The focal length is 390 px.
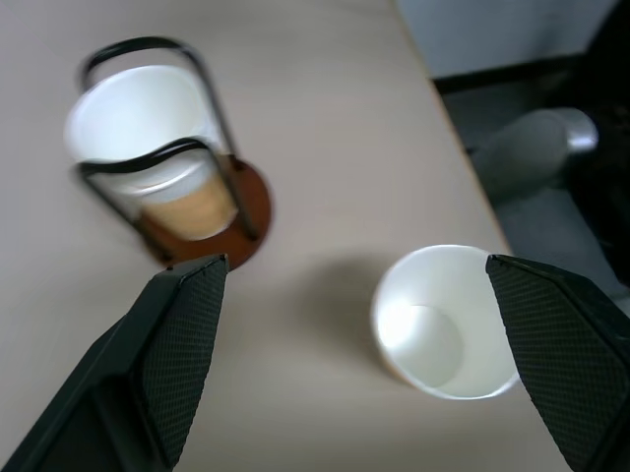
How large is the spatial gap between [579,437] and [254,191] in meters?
0.27

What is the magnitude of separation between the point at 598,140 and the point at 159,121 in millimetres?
459

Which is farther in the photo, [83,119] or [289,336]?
[289,336]

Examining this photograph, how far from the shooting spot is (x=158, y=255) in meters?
0.29

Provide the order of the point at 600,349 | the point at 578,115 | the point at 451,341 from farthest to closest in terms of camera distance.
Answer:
the point at 578,115 > the point at 451,341 > the point at 600,349

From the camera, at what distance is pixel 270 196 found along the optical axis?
31.2 centimetres

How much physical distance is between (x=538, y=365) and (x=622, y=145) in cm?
46.9

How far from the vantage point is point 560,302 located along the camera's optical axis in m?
0.07

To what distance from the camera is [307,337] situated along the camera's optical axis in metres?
0.27

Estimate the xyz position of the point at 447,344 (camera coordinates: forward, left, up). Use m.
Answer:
(0.265, -0.091, -0.074)

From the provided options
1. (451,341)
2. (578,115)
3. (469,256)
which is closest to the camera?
(469,256)

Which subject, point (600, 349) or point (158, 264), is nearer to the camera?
point (600, 349)

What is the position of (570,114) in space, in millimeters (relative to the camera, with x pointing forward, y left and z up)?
(432, -288, 140)

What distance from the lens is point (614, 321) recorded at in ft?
0.22

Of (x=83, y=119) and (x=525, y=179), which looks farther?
(x=525, y=179)

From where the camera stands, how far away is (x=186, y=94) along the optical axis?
21.5cm

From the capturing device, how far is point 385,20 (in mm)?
391

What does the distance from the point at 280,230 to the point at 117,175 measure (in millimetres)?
137

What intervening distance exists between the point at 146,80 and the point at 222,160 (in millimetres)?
63

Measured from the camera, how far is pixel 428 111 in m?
0.35

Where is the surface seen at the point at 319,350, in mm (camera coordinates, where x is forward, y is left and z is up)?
(270, -3, -79)

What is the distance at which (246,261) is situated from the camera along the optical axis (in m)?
0.30
